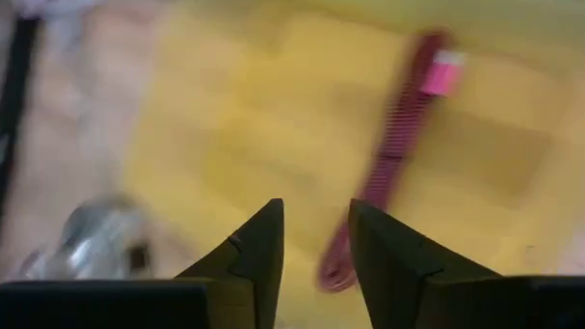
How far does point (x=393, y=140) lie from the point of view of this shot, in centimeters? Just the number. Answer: 20.4
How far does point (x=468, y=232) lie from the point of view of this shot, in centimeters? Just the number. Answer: 18.2
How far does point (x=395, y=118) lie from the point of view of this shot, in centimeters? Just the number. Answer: 20.6
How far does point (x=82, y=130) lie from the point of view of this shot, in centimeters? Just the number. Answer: 42.7
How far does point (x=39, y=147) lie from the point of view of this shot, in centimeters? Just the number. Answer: 49.5
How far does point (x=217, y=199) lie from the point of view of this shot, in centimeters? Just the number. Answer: 29.0
